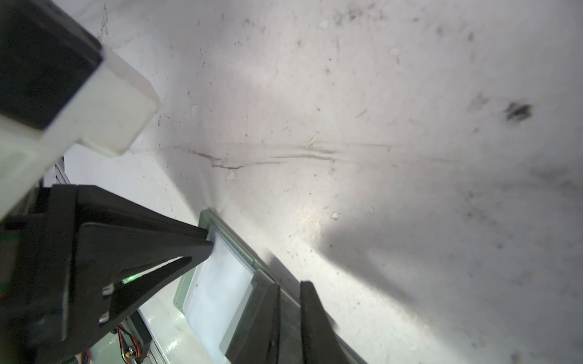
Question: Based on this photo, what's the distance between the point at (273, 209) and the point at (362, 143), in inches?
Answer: 2.4in

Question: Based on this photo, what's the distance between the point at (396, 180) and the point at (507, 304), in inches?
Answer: 2.1in

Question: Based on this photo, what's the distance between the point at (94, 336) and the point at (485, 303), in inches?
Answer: 7.1in

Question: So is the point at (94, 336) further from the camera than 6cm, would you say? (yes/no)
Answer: yes

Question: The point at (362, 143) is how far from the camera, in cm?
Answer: 9.0cm

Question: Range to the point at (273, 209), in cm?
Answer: 12.3cm

